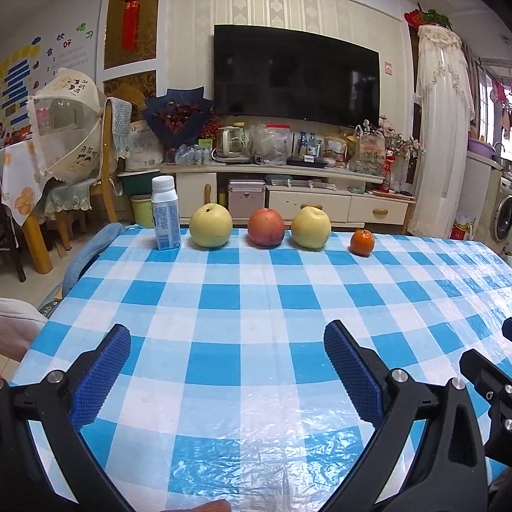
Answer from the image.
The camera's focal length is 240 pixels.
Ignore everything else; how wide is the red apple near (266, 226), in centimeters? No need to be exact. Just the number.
7
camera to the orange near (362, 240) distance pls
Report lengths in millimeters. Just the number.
418
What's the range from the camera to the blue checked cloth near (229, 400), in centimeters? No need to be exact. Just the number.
20
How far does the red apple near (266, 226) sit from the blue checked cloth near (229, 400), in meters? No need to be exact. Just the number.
0.31
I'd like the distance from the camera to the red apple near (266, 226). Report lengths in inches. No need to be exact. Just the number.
17
